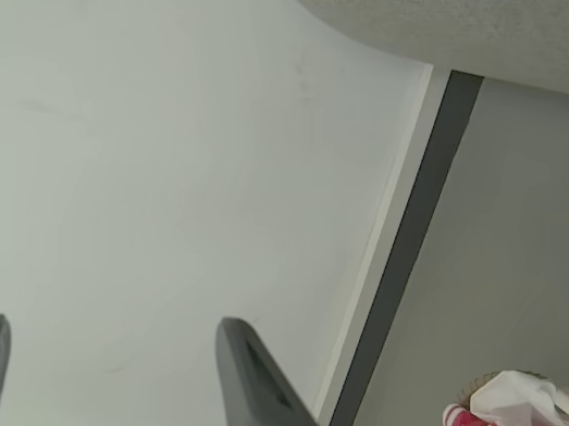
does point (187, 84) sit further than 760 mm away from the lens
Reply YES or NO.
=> NO
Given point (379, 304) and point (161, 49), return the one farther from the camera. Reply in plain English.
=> Point (379, 304) is farther.
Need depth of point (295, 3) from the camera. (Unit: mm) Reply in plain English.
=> Looks like 582 mm.
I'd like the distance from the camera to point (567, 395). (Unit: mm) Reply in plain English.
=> That's 376 mm.
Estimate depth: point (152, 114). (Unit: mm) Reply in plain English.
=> About 555 mm.
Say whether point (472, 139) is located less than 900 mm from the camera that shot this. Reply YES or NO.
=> YES
